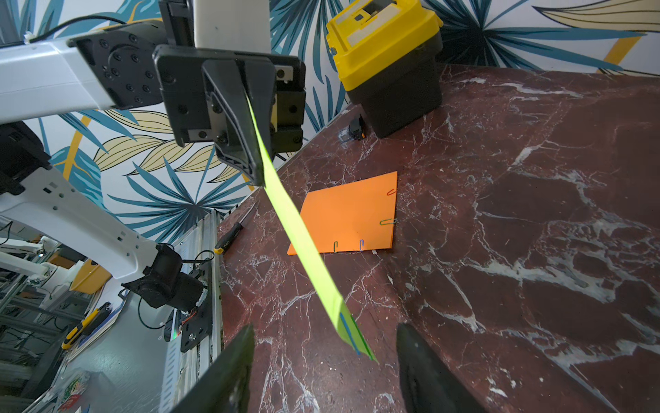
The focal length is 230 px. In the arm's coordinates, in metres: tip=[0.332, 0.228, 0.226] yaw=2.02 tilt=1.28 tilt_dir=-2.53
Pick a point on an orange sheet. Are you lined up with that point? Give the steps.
Orange sheet: pixel (344, 214)
Going straight down, the gripper lands at: (425, 404)
Gap right in the image ≈ -0.071 m
Gap up in the image ≈ 0.263 m
Image right, in the arm's axes = (cos(yaw), sin(yaw)) = (cos(2.02), sin(2.02)) = (-0.434, 0.901)
Image up, in the arm's axes = (-sin(yaw), cos(yaw)) = (-0.901, -0.434)
Move = gap right × image right + gap up × image up = -0.071 × (-0.434, 0.901) + 0.263 × (-0.901, -0.434) = (-0.206, -0.178) m
Target = tip + move = (0.332, 0.228) + (-0.206, -0.178) = (0.126, 0.050) m
Distance to move = √((-0.206)² + (-0.178)²) = 0.272 m
Lined up (within 0.02 m)? 0.272 ≥ 0.02, so no
